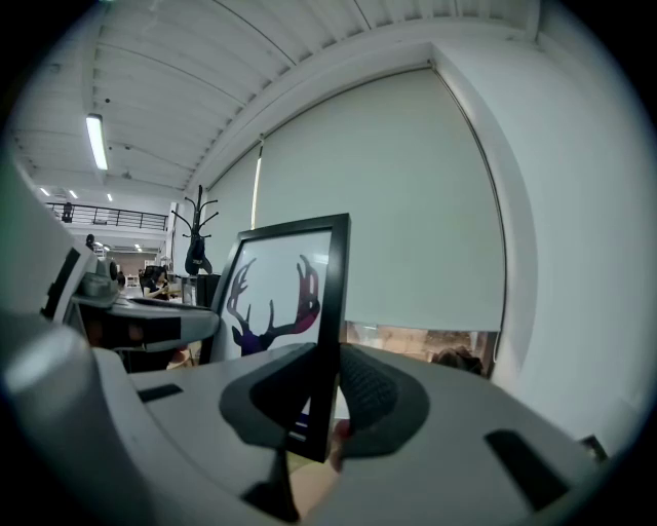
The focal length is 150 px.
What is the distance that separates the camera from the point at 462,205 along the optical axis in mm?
566

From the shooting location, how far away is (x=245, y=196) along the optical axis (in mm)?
1406

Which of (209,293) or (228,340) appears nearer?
(228,340)

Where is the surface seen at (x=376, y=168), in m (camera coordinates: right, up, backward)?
(0.256, 0.546, -0.772)

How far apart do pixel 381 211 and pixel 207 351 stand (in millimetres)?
838

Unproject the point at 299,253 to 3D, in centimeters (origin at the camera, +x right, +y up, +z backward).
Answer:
(-2.9, 1.2, -14.2)

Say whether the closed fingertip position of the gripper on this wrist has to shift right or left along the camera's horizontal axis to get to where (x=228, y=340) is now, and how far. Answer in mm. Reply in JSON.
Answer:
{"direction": "left", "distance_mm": 95}

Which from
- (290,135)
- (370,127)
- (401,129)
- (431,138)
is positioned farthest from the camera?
(290,135)

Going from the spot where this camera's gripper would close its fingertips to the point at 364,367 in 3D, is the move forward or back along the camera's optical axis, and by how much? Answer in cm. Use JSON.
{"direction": "back", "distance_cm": 3.0}

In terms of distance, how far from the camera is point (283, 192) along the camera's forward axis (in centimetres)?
111.7

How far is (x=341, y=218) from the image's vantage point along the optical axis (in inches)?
5.53

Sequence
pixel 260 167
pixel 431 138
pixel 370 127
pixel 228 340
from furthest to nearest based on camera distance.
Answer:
pixel 260 167
pixel 370 127
pixel 431 138
pixel 228 340

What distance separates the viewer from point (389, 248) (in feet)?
2.432

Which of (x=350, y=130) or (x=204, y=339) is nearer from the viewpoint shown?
(x=204, y=339)

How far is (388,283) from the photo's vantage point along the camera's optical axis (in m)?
0.739

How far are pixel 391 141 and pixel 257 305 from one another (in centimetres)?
105.3

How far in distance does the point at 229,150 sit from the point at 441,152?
2250 millimetres

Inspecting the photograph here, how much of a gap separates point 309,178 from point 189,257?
99.6 centimetres

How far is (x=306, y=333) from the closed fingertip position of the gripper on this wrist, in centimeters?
1.5

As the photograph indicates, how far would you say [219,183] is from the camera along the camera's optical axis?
6.102 ft

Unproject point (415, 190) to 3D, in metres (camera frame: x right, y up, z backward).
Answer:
(0.423, 0.377, -0.675)

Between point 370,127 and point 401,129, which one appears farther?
point 370,127

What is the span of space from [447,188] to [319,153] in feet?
2.792

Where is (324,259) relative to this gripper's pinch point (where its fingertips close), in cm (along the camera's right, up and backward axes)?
(0.2, 5.9, -2.6)

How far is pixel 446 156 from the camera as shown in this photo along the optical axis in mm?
587

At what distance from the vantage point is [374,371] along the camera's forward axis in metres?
0.069

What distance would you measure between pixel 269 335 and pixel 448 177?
3.046ft
